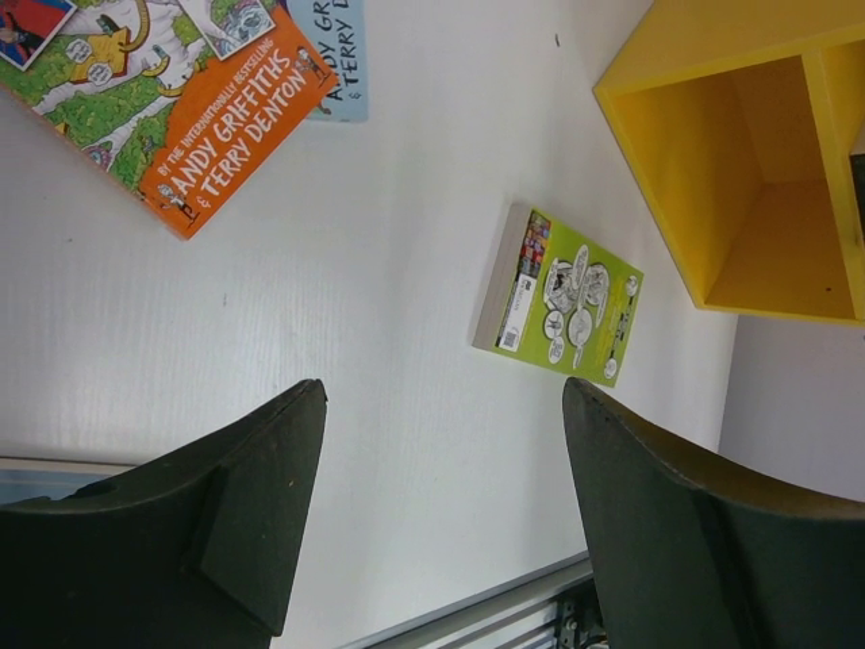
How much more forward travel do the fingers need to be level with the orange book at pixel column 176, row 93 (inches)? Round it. 7
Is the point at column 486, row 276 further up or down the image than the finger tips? up
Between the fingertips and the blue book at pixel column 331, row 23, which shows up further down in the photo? the fingertips
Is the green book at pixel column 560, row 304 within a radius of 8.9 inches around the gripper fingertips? no
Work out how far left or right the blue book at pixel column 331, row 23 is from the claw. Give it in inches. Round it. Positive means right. -3
